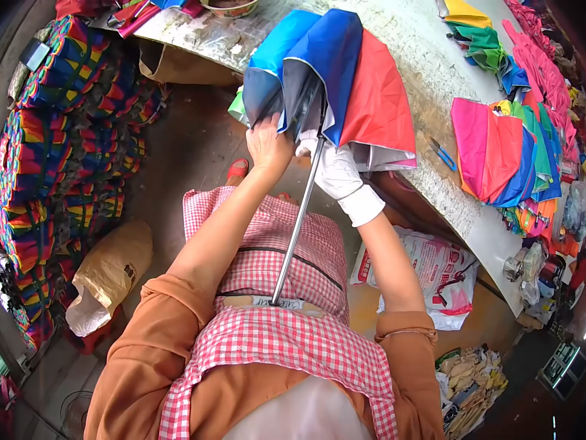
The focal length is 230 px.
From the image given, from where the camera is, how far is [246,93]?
1.020 ft

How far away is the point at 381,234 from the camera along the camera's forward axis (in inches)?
13.06

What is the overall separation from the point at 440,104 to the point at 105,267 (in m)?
1.34

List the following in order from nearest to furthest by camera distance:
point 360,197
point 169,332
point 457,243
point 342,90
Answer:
point 169,332 < point 342,90 < point 360,197 < point 457,243

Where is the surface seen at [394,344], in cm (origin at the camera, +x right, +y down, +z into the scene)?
(14.3, 17.1, 25.7)

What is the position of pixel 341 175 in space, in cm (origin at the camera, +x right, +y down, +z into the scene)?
(7.4, -6.8, 33.2)

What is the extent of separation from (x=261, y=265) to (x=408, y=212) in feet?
3.79

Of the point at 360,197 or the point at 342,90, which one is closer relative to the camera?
the point at 342,90

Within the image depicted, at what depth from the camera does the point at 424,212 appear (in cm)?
119.2

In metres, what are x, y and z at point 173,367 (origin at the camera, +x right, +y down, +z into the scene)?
(-0.106, 0.132, 0.149)

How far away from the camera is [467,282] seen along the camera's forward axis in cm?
97.9

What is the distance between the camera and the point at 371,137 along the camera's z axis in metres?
0.32

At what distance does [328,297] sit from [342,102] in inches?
12.12

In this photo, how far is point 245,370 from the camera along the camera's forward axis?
15.3 centimetres

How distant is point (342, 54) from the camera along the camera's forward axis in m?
0.27

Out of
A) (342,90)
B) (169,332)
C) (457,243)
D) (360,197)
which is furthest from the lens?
(457,243)

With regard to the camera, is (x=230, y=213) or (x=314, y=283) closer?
(x=230, y=213)

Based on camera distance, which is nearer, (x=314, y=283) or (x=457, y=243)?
(x=314, y=283)

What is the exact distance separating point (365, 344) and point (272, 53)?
37.6 centimetres

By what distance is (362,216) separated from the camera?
34.6 cm

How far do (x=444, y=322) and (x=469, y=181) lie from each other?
3.118ft

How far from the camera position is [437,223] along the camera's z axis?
1.13 metres

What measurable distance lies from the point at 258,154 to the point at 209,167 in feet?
2.95
